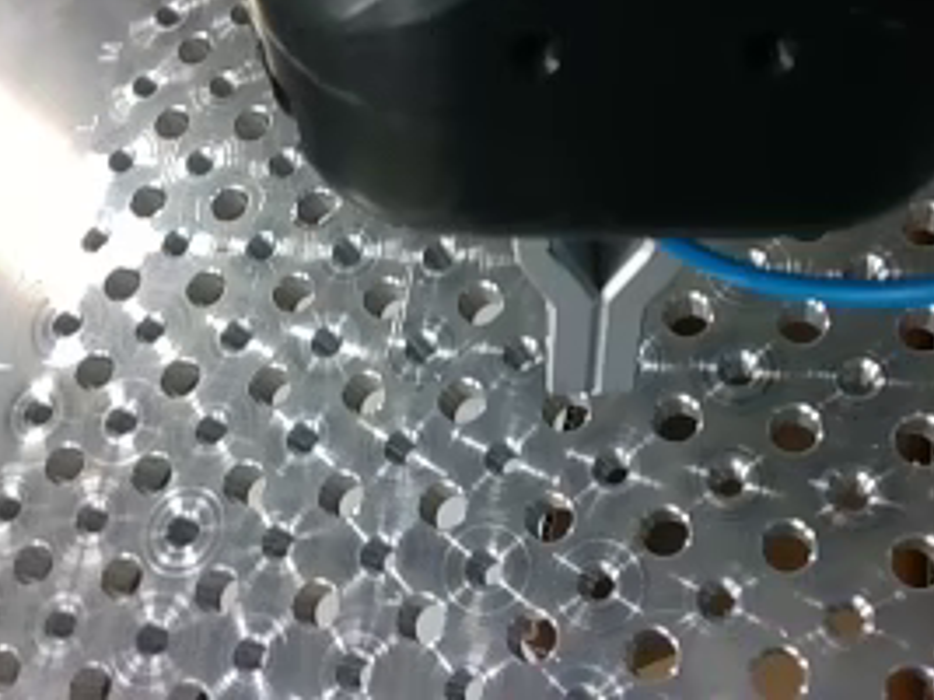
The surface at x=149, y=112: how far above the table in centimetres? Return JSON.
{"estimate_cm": 0.0}
